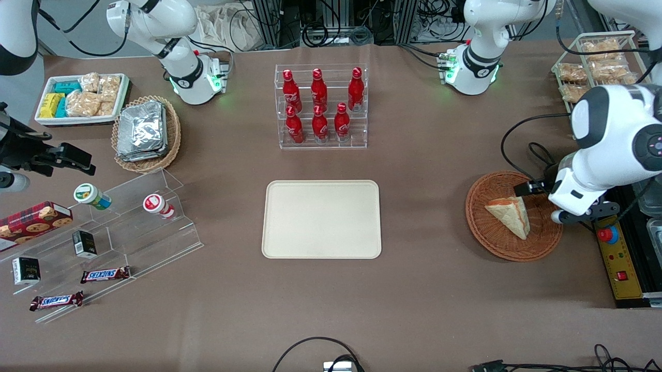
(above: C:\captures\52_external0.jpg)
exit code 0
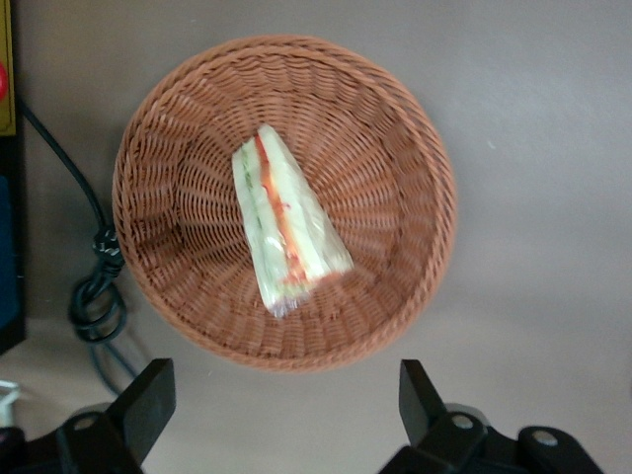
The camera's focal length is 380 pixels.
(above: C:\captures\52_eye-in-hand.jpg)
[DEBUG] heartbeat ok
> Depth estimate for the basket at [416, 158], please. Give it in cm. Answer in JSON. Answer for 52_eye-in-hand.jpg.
{"result_cm": 31.4}
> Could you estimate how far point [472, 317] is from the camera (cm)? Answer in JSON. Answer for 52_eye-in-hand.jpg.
{"result_cm": 39.2}
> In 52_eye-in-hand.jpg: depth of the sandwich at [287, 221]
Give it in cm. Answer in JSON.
{"result_cm": 27.9}
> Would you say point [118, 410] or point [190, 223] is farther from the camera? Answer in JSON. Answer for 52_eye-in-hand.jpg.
{"result": "point [190, 223]"}
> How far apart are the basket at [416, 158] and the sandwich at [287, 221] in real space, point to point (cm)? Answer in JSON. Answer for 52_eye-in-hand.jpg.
{"result_cm": 12.1}
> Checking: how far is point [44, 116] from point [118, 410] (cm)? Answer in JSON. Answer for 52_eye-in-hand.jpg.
{"result_cm": 35.3}
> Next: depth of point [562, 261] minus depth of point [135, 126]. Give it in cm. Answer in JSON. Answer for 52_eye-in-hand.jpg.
{"result_cm": 6.2}
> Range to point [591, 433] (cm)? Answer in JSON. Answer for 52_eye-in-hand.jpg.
{"result_cm": 42.4}
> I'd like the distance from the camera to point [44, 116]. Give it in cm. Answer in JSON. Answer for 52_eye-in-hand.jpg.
{"result_cm": 35.5}
